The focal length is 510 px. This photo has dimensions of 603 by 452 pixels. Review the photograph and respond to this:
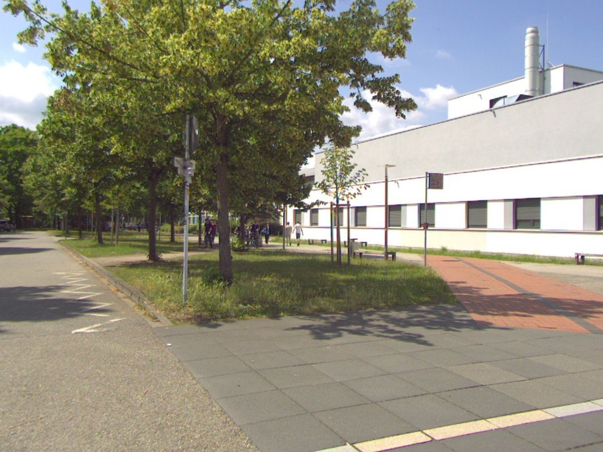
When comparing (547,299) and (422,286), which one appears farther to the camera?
(422,286)

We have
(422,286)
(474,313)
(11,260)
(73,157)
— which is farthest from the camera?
(11,260)

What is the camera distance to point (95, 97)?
9.63 meters

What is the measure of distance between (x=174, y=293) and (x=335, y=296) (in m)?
2.72

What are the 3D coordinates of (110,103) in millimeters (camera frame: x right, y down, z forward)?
(-3650, -2250, 9294)

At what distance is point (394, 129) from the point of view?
3857 centimetres

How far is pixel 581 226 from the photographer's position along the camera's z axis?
2383 centimetres

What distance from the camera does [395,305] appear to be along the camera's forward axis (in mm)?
8160

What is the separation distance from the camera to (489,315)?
7633mm

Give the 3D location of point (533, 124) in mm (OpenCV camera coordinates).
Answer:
(12426, -5257, 28369)

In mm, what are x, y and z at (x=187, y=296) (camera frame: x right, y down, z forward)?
(-1847, 1105, 8066)

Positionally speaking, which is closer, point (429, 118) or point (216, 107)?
point (216, 107)

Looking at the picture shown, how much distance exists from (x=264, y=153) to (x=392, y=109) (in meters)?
2.60

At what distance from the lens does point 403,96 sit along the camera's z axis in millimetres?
9847

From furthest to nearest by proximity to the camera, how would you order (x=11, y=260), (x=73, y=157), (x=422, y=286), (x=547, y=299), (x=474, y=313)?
(x=11, y=260) → (x=73, y=157) → (x=422, y=286) → (x=547, y=299) → (x=474, y=313)

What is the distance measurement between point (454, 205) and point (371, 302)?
2332cm

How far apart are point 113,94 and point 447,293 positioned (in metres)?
7.23

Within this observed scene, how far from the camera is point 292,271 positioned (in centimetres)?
1291

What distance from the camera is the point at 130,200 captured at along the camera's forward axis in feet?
96.0

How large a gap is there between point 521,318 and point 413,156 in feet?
99.2

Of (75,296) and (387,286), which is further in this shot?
(387,286)

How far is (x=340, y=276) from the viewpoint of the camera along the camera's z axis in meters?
12.1

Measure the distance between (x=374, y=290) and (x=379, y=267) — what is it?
5111 mm
